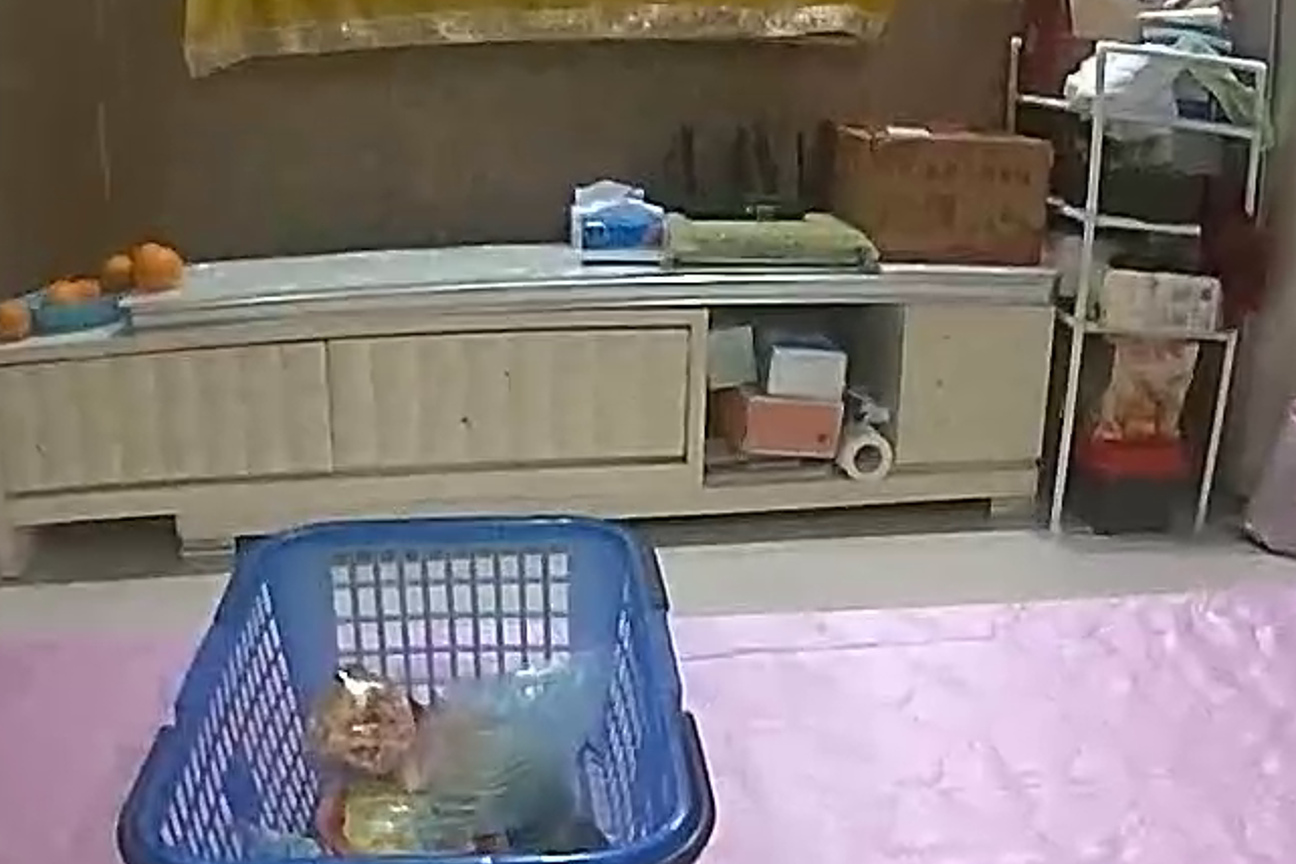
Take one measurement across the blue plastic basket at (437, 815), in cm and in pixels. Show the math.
Physical size ≈ 17.4 cm
Edges: (121, 820), (713, 812)
Size in the image = √((713 − 121)² + (820 − 812)²) = 592 px
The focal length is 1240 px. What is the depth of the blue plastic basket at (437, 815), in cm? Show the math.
Distance from the camera = focal length × physical size / size in the image = 1240 × 17.4 / 592 = 36.4 cm
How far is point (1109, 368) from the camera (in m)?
1.811
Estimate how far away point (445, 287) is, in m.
1.664
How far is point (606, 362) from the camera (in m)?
1.745
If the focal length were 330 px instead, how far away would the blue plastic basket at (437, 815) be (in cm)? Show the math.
Distance from the camera = focal length × physical size / size in the image = 330 × 17.4 / 592 = 9.7 cm
